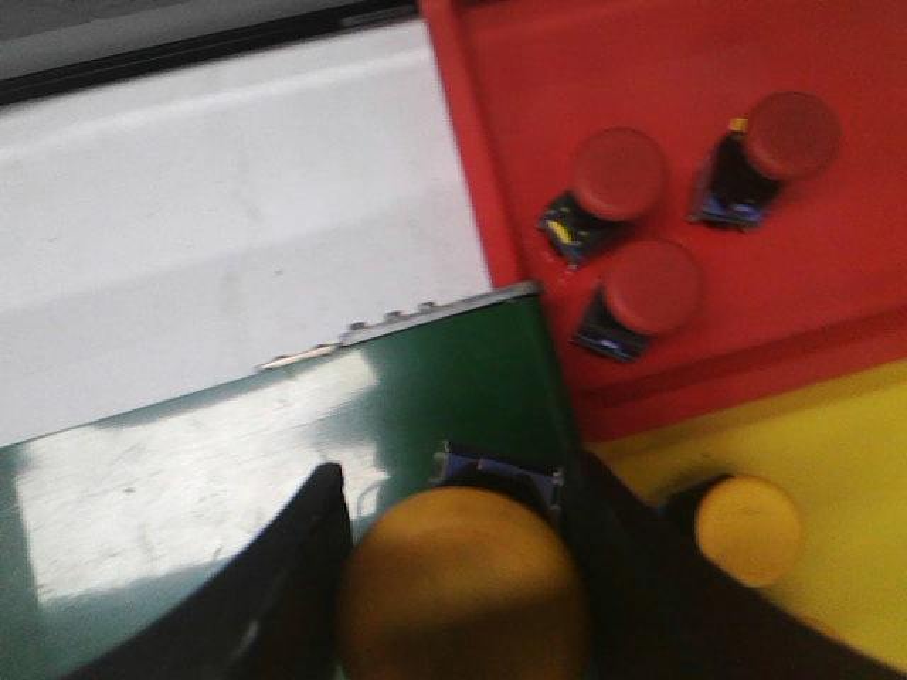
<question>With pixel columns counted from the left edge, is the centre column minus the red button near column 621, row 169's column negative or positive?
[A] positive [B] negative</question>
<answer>B</answer>
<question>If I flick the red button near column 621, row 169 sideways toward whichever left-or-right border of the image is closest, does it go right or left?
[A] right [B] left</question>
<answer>A</answer>
